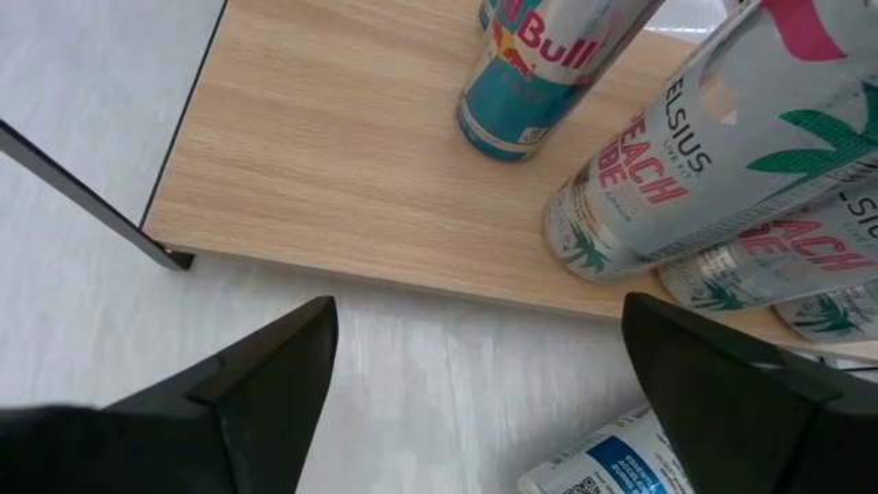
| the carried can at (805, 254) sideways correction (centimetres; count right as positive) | 12.3 |
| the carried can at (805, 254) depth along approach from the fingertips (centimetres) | 5.2 |
